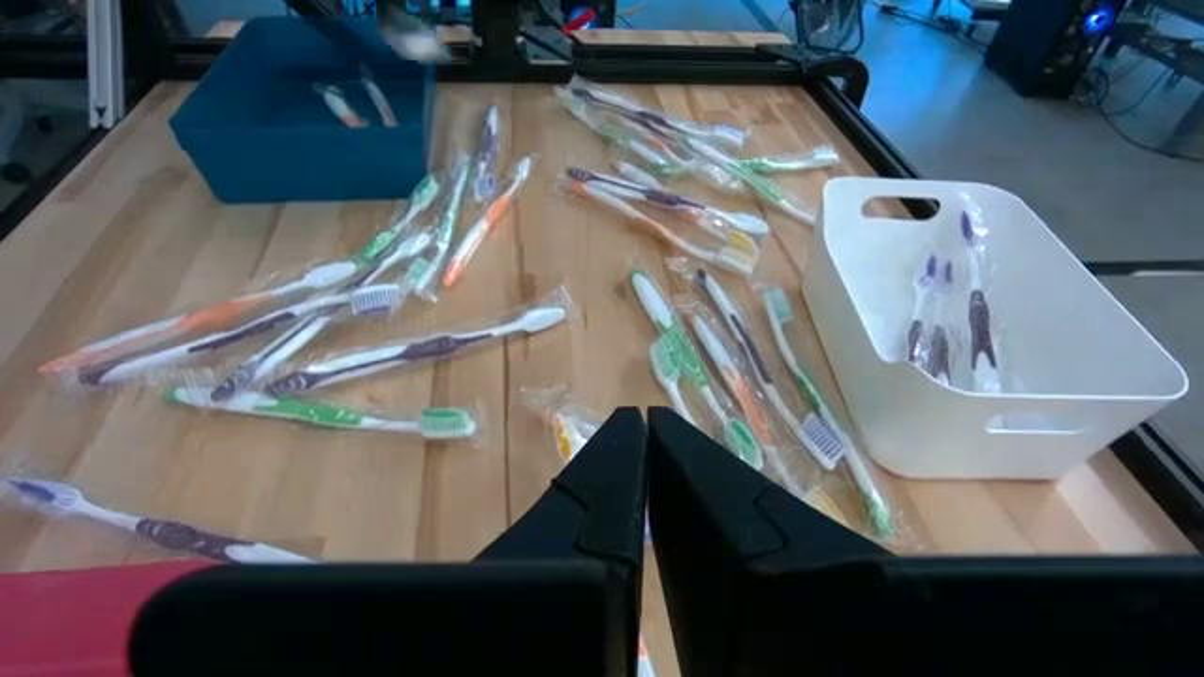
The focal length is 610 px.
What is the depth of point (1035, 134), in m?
2.58
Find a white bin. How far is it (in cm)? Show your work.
Pixel: (1097, 373)
Edge pixels: (824, 200), (1076, 464)
Apparent span = sqrt((1076 - 824)^2 + (464 - 200)^2) = 365 px
Real span ≈ 21.0 cm
Depth = focal length * real span / apparent span = 610 * 21.0 / 365 = 35.1 cm
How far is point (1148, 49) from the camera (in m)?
2.66
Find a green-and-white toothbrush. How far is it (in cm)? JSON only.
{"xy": [738, 435], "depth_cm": 34.2}
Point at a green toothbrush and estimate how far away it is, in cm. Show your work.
Pixel: (444, 424)
Edge pixels: (169, 401), (476, 426)
Apparent span = sqrt((476 - 169)^2 + (426 - 401)^2) = 308 px
Real span ≈ 17.7 cm
Depth = focal length * real span / apparent span = 610 * 17.7 / 308 = 35.1 cm
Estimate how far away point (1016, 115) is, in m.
2.71
